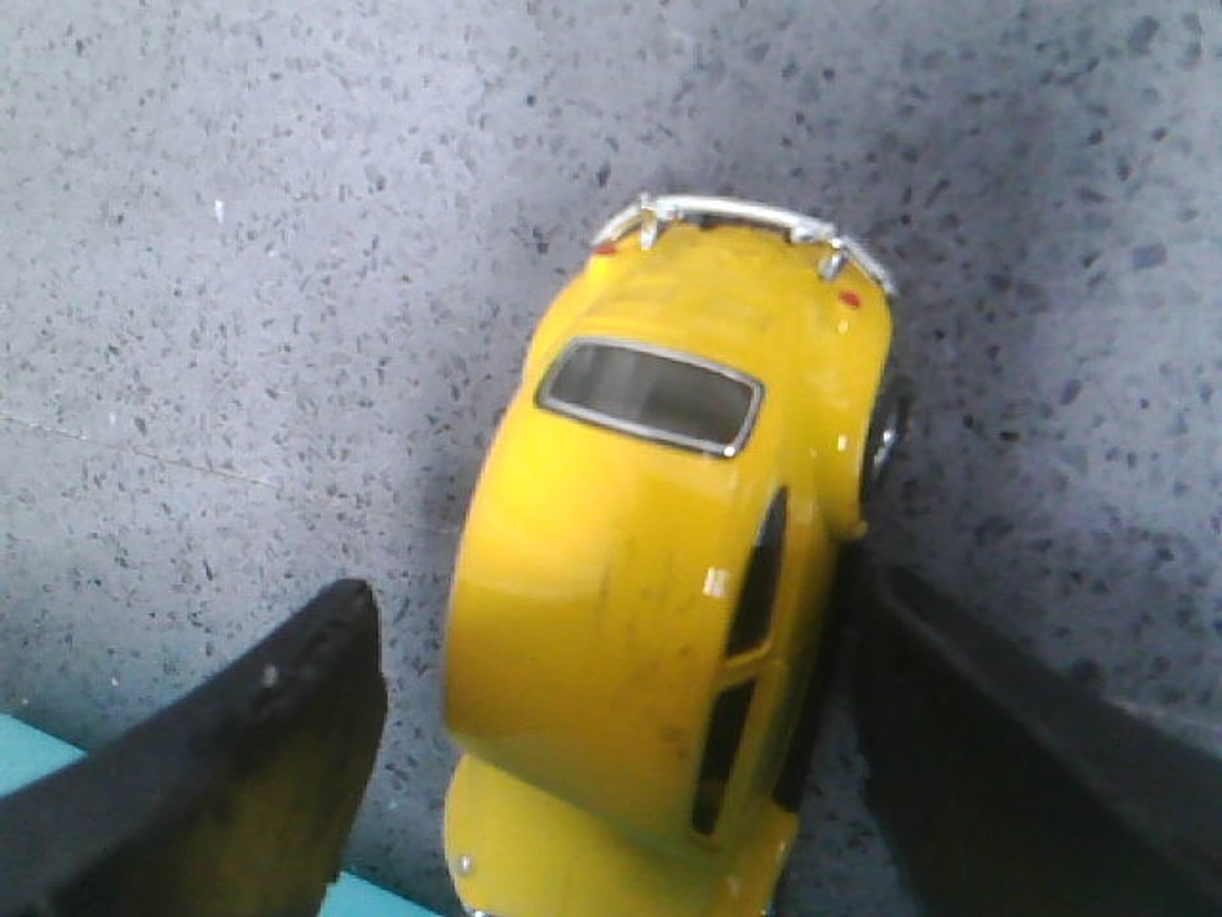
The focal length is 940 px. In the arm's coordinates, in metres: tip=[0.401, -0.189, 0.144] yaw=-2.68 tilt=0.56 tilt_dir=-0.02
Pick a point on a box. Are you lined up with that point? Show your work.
Box: pixel (31, 749)
Where the gripper would land: (608, 687)
Error right in the image ≈ -0.145 m
Error up in the image ≈ -0.049 m
Image right, in the arm's axes = (cos(yaw), sin(yaw)) = (cos(-2.68), sin(-2.68)) = (-0.895, -0.445)
Image up, in the arm's axes = (-sin(yaw), cos(yaw)) = (0.445, -0.895)
Move = error right × image right + error up × image up = -0.145 × (-0.895, -0.445) + (-0.049) × (0.445, -0.895) = (0.108, 0.108) m
Goal = tip + move = (0.401, -0.189) + (0.108, 0.108) = (0.509, -0.081) m
Distance to move = √(0.108² + 0.108²) = 0.153 m
Lined up (within 0.02 m)? 0.153 ≥ 0.02, so no
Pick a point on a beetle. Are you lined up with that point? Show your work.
Beetle: pixel (652, 574)
Where the gripper would land: (608, 687)
Error right in the image ≈ 0.009 m
Error up in the image ≈ 0.019 m
Image right, in the arm's axes = (cos(yaw), sin(yaw)) = (cos(-2.68), sin(-2.68)) = (-0.895, -0.445)
Image up, in the arm's axes = (-sin(yaw), cos(yaw)) = (0.445, -0.895)
Move = error right × image right + error up × image up = 0.009 × (-0.895, -0.445) + 0.019 × (0.445, -0.895) = (0.000, -0.021) m
Goal = tip + move = (0.401, -0.189) + (0.000, -0.021) = (0.401, -0.210) m
Distance to move = √(0.000² + (-0.021)²) = 0.021 m
Lined up (within 0.02 m)? 0.021 ≥ 0.02, so no
